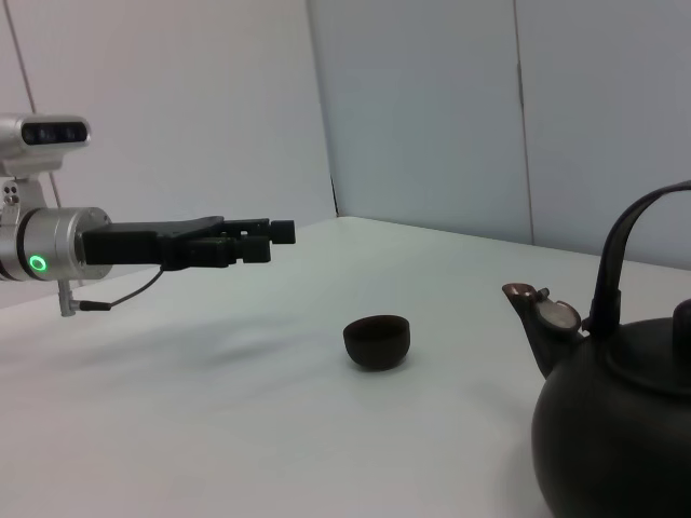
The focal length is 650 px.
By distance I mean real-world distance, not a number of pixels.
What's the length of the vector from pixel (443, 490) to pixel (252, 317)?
33.9 cm
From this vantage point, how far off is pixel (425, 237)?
86.1 cm
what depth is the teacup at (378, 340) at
48.3 cm
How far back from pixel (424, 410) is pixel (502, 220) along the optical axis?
36.7 cm
